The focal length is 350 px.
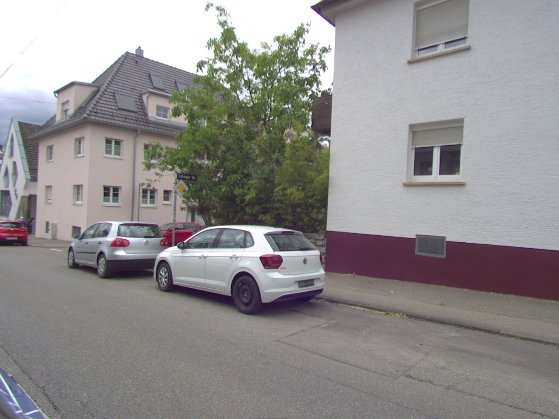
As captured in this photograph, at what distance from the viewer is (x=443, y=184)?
7863 mm

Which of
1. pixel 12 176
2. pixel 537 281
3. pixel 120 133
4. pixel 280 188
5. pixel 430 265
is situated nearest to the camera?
pixel 537 281

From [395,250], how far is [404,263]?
0.36 m

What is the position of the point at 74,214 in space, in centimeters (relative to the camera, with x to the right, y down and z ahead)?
(-1294, 32, 2204)

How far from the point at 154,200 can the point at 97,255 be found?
15.3 meters

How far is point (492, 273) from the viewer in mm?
7182

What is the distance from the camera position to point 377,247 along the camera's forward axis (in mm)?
8814

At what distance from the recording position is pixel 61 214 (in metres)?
23.7

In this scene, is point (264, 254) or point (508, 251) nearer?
point (264, 254)

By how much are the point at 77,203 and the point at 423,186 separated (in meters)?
21.6

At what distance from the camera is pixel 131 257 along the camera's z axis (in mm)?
8796

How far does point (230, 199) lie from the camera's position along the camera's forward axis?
12.8m

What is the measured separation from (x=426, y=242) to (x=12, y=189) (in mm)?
37995

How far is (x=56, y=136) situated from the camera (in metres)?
24.6

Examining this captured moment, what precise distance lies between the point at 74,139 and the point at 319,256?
21.9 meters

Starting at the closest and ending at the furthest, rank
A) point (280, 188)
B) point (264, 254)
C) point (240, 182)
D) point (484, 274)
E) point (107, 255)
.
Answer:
point (264, 254)
point (484, 274)
point (107, 255)
point (280, 188)
point (240, 182)

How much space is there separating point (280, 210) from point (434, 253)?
503 centimetres

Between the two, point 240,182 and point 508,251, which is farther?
point 240,182

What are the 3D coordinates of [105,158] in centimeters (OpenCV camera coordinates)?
(-1068, -303, 2145)

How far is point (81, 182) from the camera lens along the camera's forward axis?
21412 mm

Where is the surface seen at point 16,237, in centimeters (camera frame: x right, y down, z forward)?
(-1492, 154, 1985)

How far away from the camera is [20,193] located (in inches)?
1221

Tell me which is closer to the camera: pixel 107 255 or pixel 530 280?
pixel 530 280
